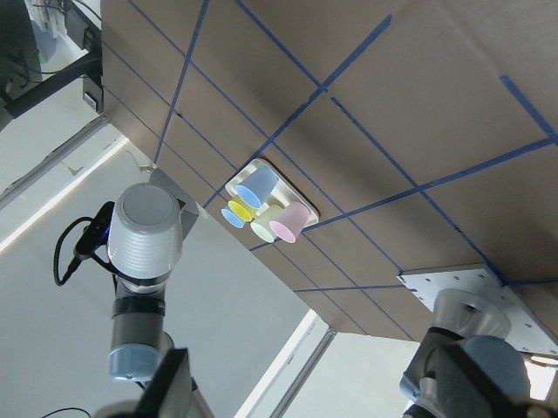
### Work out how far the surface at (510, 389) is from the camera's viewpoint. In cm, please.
Somewhere near 59.3 centimetres.

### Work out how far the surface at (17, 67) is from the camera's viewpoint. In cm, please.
I'd estimate 112.8 centimetres.

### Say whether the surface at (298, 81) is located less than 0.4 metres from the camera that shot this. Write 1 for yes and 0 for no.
0

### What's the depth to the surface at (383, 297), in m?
Looks like 1.101 metres.

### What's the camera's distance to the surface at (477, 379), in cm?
Estimated at 11.9 centimetres.

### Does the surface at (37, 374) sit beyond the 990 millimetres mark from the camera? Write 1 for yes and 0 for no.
1

